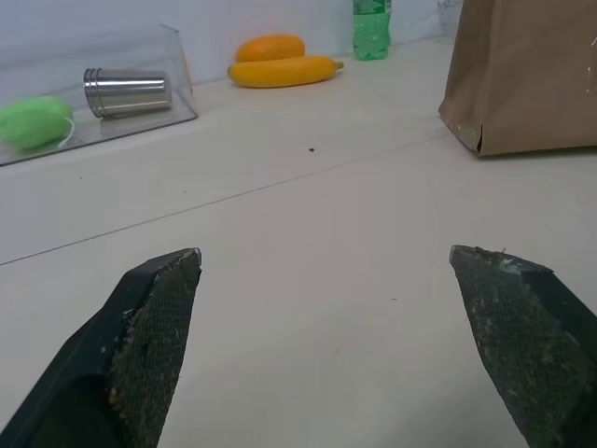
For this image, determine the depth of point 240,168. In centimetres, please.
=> 31.6
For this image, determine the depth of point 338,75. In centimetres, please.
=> 56.3
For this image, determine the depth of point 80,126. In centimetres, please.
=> 45.7
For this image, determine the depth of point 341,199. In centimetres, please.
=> 25.6
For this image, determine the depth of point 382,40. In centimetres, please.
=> 61.3
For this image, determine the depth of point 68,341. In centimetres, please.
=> 6.2
